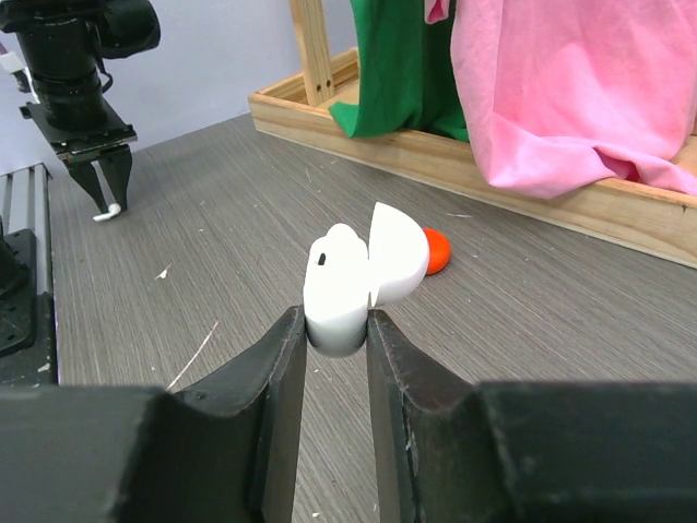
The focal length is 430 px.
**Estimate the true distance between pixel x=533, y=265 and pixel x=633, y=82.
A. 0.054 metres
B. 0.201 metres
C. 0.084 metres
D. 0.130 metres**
B

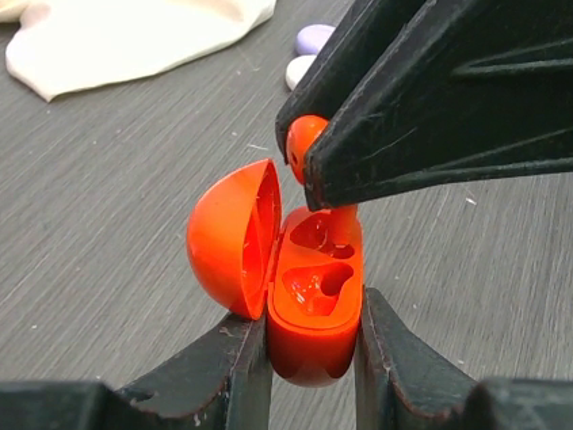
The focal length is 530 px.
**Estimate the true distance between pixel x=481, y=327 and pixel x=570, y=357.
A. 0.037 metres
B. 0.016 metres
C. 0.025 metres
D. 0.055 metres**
D

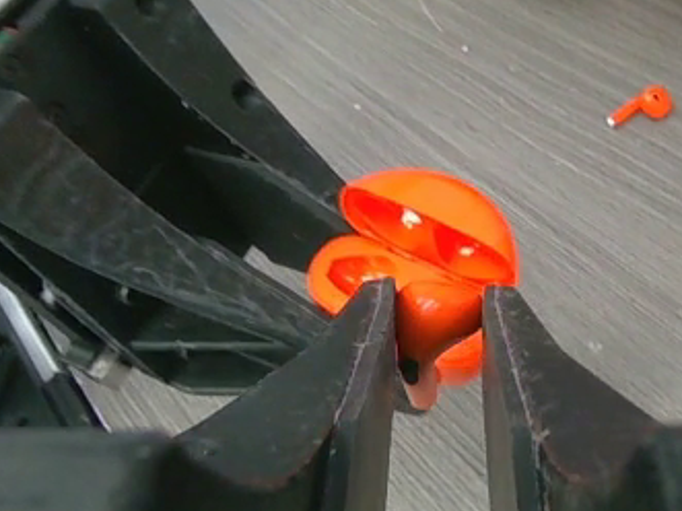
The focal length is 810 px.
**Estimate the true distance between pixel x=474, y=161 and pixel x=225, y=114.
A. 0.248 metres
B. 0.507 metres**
A

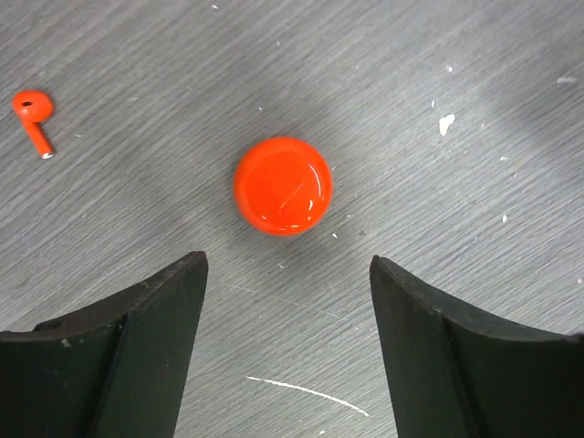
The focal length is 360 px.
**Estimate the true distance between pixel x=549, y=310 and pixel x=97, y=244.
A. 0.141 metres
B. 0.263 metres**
B

